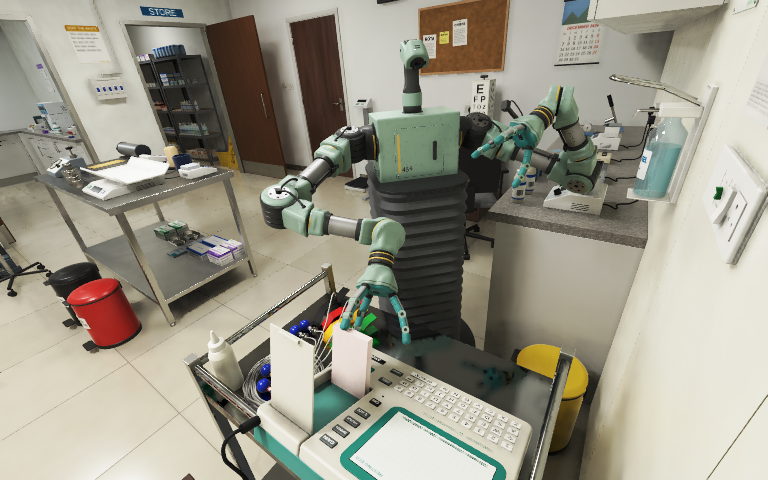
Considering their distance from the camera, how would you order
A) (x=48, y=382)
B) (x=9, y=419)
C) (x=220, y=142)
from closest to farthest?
(x=9, y=419)
(x=48, y=382)
(x=220, y=142)

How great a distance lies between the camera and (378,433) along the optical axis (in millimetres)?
547

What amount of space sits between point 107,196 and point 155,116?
3.125 m

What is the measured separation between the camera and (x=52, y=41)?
11.185 feet

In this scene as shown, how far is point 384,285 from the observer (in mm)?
713

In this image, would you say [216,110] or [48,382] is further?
[216,110]

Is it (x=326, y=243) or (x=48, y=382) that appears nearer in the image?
(x=48, y=382)

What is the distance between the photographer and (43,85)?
18.616 feet

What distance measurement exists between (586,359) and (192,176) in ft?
7.848

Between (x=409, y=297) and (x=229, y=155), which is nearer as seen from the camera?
(x=409, y=297)

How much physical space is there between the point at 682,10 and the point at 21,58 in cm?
897.0

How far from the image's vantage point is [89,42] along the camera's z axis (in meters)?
3.634

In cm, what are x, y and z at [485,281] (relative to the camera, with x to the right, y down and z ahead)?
(73.3, 30.0, 238.0)

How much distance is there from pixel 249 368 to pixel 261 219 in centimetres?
307.4

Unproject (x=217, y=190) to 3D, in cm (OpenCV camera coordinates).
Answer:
(-240.1, -71.4, 475.5)

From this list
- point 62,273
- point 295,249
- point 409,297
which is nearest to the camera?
point 409,297

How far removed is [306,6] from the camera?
403.1 centimetres

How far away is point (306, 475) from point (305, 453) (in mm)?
37

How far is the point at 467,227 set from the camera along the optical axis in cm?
315.9

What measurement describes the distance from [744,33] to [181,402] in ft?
7.605

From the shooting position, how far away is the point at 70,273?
2128 mm

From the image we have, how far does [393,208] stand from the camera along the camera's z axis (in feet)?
3.451

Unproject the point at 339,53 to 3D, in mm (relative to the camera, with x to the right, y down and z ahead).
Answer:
(-544, -2282, 4033)
